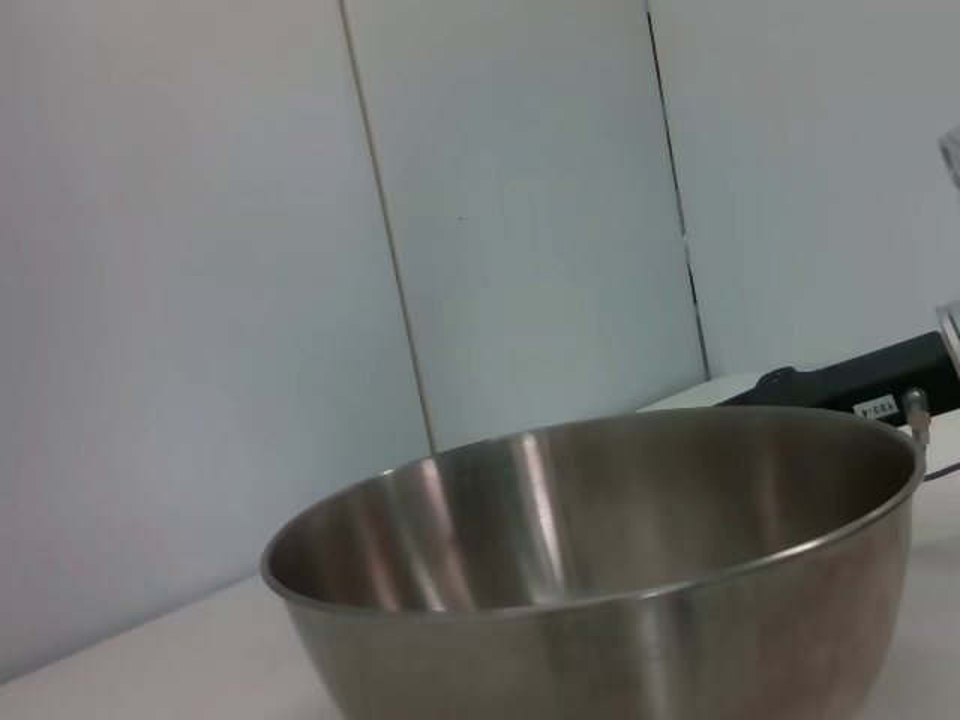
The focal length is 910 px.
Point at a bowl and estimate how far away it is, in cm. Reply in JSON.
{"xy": [600, 602], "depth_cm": 19.9}
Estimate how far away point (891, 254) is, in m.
0.76
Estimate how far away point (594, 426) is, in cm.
38.7
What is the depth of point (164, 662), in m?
0.48
